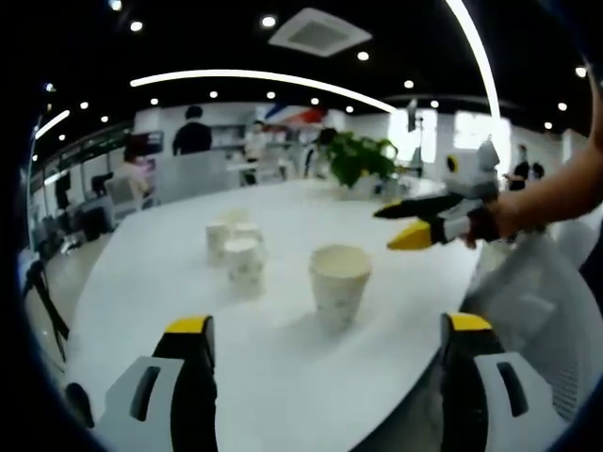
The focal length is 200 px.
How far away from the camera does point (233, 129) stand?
4188 mm

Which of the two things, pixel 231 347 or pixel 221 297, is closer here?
pixel 231 347

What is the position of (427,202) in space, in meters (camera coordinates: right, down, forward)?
(0.158, -0.043, 0.270)

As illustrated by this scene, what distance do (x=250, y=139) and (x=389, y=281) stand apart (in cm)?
453.4

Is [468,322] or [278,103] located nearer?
[468,322]

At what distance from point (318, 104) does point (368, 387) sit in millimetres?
6593

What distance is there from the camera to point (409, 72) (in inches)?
116.21

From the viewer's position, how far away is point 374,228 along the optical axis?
565 millimetres

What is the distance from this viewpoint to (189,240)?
1.510 ft

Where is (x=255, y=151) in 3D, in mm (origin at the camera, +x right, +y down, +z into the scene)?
(-1404, -1707, 3852)

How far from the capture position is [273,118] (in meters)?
4.72

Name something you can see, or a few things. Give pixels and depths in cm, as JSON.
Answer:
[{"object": "single paper cup", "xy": [339, 282], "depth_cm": 19.4}, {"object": "potted plant", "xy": [361, 158], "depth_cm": 76.8}, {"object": "white table", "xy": [170, 273], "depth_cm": 31.7}]

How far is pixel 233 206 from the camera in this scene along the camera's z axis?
76.1cm

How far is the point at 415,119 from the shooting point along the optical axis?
1.68 meters

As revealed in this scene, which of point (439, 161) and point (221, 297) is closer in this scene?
point (221, 297)

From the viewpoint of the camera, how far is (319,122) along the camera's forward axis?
550.7 centimetres

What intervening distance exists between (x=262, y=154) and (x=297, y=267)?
281.4cm

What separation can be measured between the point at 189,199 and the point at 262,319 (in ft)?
3.26
